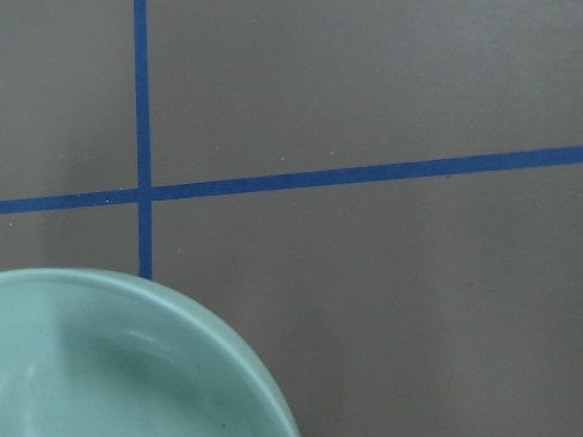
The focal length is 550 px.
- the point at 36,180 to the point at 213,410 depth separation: 20.7 cm
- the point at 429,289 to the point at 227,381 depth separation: 14.9 cm
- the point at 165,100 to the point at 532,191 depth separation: 5.4 cm
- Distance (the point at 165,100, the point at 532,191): 24.5 cm
